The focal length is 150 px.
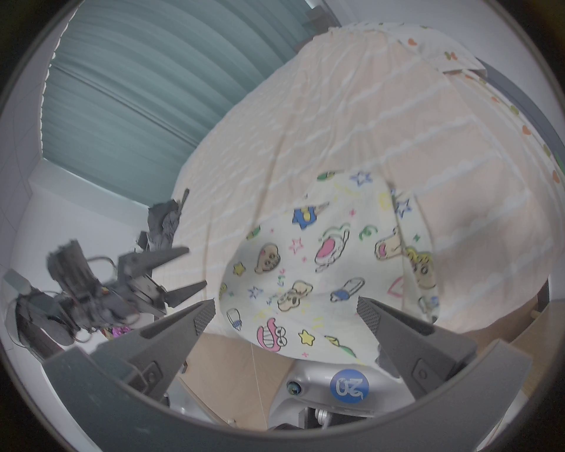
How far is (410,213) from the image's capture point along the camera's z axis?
14.4cm

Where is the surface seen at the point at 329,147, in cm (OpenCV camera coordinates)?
(9.3, -15.4, 27.2)

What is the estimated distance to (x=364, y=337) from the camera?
0.360 feet

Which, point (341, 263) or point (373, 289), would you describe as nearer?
point (373, 289)

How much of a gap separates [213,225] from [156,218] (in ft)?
2.082

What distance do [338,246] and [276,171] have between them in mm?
251

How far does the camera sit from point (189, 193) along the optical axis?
833 millimetres

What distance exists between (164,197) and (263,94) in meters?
2.283

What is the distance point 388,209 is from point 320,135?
0.233 metres

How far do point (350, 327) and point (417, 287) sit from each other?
0.076m

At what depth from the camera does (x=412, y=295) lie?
10.9 centimetres

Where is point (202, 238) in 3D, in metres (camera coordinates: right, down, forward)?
(-0.281, 0.043, 0.497)

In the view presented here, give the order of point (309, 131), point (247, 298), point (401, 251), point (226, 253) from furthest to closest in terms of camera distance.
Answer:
point (226, 253) → point (309, 131) → point (247, 298) → point (401, 251)

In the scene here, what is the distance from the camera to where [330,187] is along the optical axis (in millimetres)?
199

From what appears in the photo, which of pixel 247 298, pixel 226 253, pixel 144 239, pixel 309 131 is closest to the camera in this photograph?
pixel 247 298

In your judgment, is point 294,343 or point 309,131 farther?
point 309,131

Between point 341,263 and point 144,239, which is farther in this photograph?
point 144,239

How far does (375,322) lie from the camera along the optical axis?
0.229 feet

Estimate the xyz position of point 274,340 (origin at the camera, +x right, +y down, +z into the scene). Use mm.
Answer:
(-10, 152, 174)

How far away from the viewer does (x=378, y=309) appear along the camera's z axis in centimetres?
6.9

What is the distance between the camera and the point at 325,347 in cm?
13.6

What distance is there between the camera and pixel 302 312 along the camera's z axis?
166 mm

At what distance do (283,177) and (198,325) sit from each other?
31.6 cm
